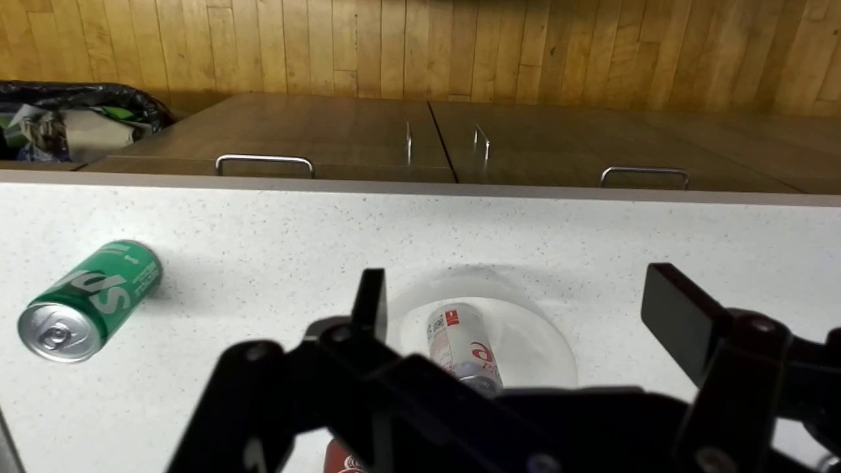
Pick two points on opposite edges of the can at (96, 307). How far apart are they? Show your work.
Actual size ≈ 5.8 cm
Edge pixels: (69, 272), (115, 331)
Apparent size = √((115 - 69)² + (331 - 272)²) = 75 px
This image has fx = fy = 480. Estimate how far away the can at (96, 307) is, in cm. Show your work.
Distance from the camera = focal length · actual size / apparent size = 480 · 5.8 / 75 = 37.1 cm
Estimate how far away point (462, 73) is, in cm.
121.9
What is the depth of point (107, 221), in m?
0.42
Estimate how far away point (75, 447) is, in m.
0.52
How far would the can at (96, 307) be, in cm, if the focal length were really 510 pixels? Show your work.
Distance from the camera = focal length · actual size / apparent size = 510 · 5.8 / 75 = 39.4 cm
